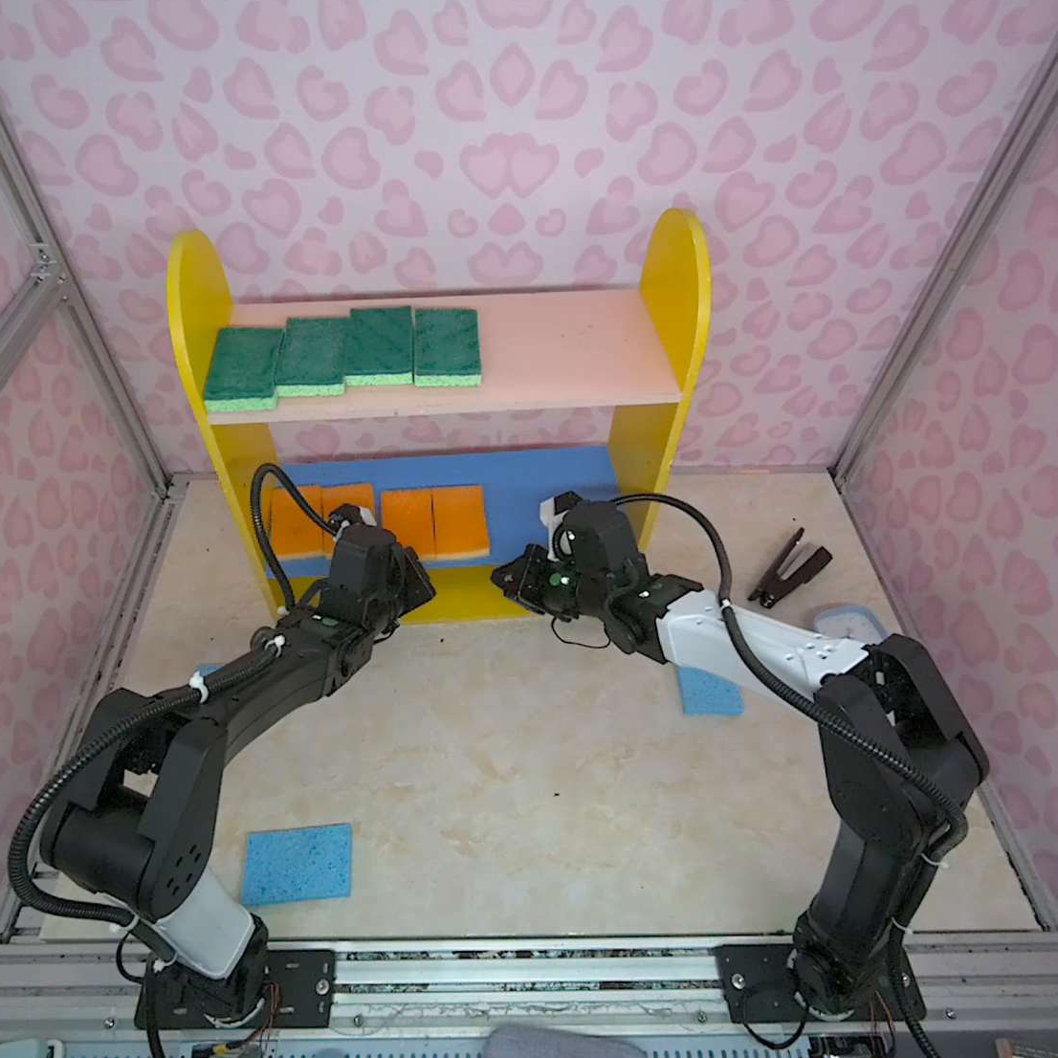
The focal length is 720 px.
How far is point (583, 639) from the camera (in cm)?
80.0
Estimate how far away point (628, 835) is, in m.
0.853
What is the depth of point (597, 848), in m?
0.845
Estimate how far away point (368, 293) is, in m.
1.005
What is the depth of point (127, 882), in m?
0.452
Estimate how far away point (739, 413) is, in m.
1.181
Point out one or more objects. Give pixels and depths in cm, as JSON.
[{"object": "left aluminium frame beam", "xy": [5, 342], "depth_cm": 82.6}, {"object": "black clip tool", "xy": [775, 585], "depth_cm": 105.0}]
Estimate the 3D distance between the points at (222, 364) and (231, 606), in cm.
44.2
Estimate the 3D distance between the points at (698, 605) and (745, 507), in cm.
61.4
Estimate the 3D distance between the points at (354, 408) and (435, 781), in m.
0.474
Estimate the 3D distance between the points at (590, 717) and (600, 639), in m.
0.122
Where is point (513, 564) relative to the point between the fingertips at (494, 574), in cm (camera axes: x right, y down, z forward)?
2.2, -1.3, -3.3
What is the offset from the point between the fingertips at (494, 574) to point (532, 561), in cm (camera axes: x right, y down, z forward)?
3.9, -2.1, -10.2
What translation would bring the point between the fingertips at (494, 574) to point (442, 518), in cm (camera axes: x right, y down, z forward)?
-6.7, -7.2, 5.7
